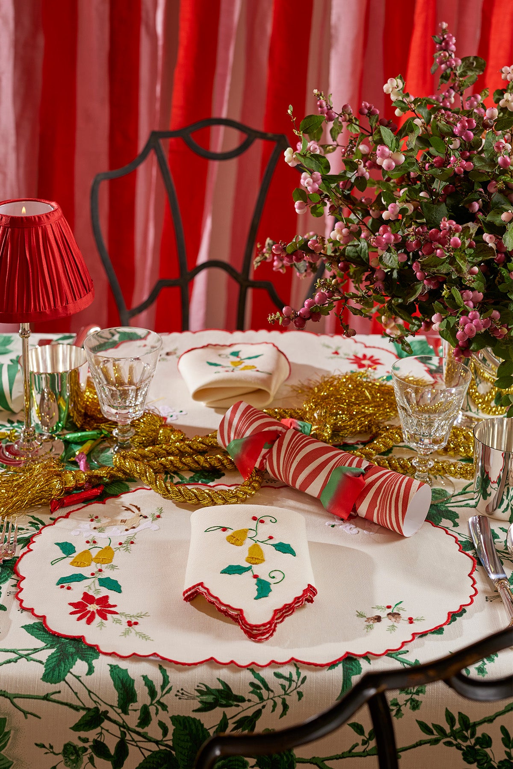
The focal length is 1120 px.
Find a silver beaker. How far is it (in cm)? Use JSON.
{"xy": [57, 385], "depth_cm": 129.2}
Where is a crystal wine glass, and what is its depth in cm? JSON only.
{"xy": [430, 411], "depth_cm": 121.5}
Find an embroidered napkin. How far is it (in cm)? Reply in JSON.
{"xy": [249, 564], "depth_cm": 106.2}
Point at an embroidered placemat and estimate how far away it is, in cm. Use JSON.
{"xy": [152, 614], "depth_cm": 102.9}
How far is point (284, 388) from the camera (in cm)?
145.1
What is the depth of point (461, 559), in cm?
110.9
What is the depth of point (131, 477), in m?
1.240
